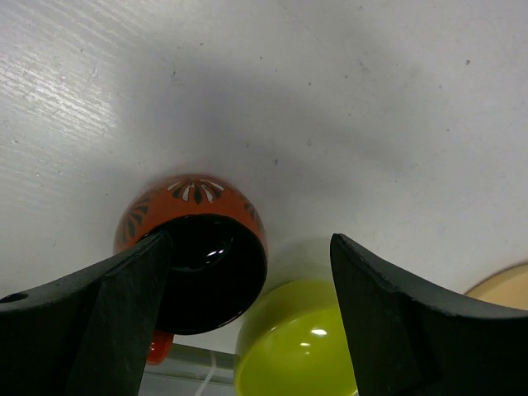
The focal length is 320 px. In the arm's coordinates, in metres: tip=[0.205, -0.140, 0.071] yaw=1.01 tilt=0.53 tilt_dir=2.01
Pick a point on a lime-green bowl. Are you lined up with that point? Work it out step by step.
Lime-green bowl: at (292, 348)
Going straight down, the gripper lands at: (243, 224)
Error right in the image ≈ 0.047 m
Error up in the image ≈ -0.142 m
Image right, in the arm's axes = (cos(yaw), sin(yaw)) = (cos(1.01), sin(1.01)) = (0.532, 0.847)
Image up, in the arm's axes = (-sin(yaw), cos(yaw)) = (-0.847, 0.532)
Move = error right × image right + error up × image up = 0.047 × (0.532, 0.847) + (-0.142) × (-0.847, 0.532) = (0.145, -0.036) m
Target = tip + move = (0.205, -0.140) + (0.145, -0.036) = (0.350, -0.176) m
Distance to move = √(0.145² + (-0.036)²) = 0.149 m
Lined up (within 0.02 m)? 0.149 ≥ 0.02, so no
